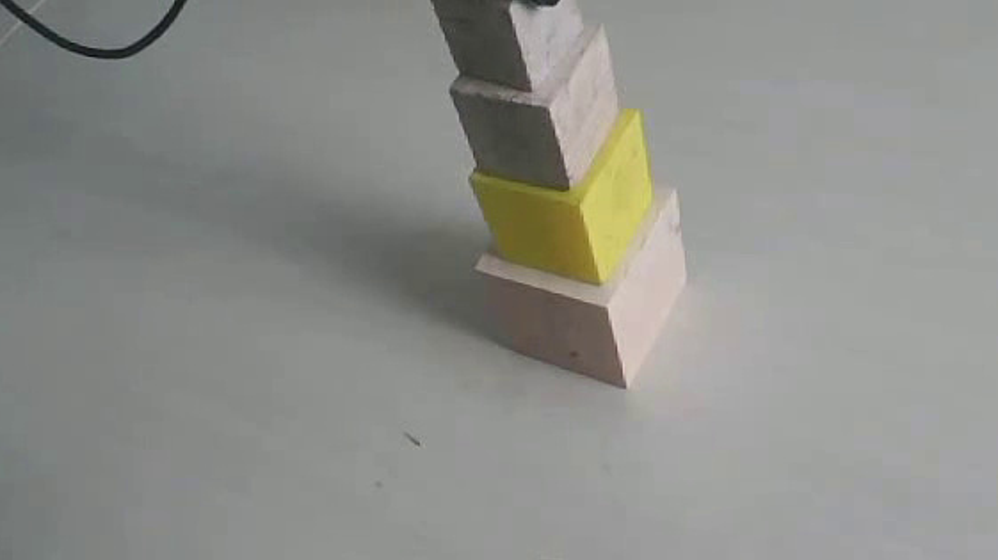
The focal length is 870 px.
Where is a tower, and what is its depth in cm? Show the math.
Position in the image: (568, 219)
Opposite edges: (478, 199), (648, 170)
Apparent span = √((648 - 478)² + (199 - 170)²) = 172 px
Actual span ≈ 8.4 cm
Depth = focal length × actual span / apparent span = 870 × 8.4 / 172 = 42.5 cm
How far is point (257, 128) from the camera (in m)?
0.693
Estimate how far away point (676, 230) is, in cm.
47.2
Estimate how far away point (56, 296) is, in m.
0.647
